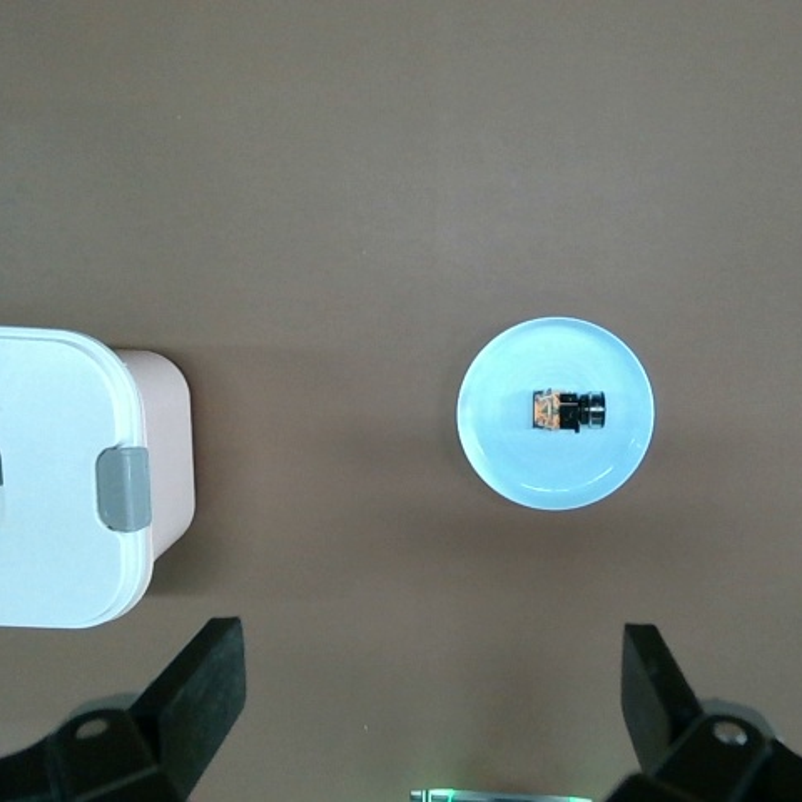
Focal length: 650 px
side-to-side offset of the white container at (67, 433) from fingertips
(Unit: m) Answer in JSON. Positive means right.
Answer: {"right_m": -0.302}
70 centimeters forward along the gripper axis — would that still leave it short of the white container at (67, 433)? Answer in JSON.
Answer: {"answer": false}
